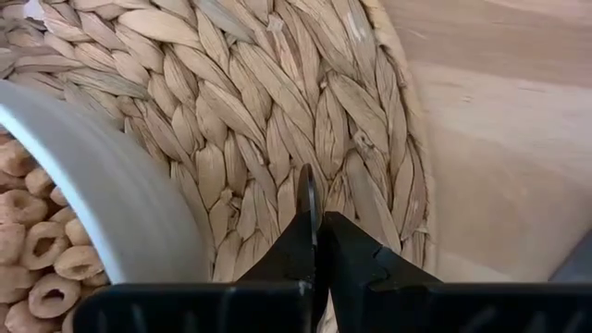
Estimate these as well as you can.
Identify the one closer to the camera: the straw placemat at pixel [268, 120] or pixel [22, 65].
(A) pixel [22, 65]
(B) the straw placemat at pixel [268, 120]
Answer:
B
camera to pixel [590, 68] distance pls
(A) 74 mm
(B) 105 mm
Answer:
B
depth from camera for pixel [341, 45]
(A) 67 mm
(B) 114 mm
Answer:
B
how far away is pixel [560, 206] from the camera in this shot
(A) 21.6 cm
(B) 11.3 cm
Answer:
B
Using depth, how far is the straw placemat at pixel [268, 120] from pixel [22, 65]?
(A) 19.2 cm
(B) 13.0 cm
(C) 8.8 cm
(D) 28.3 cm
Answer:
B
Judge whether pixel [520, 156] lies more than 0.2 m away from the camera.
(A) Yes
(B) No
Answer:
B
